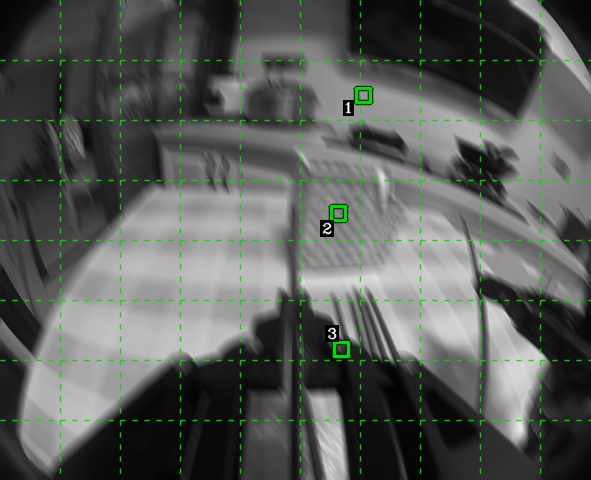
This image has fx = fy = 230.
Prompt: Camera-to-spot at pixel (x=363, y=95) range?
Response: approx. 957 mm

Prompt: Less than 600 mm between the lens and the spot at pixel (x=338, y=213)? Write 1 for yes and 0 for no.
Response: 1

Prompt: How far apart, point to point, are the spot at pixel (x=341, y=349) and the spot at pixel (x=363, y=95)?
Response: approx. 1236 mm

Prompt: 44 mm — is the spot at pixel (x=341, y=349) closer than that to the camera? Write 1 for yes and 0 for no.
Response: 0

